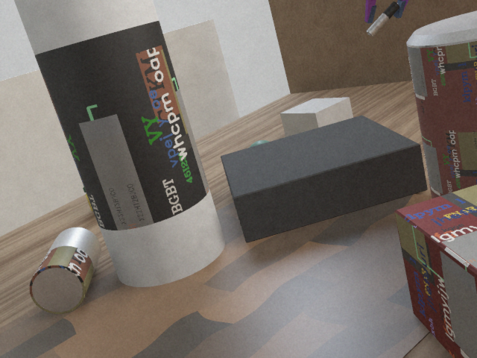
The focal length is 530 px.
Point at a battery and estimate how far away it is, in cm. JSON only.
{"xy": [65, 271], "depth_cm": 31.8}
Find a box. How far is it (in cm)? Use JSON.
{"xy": [321, 175], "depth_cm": 34.4}
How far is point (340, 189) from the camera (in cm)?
34.8
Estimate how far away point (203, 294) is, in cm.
30.3
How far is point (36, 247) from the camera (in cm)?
46.0
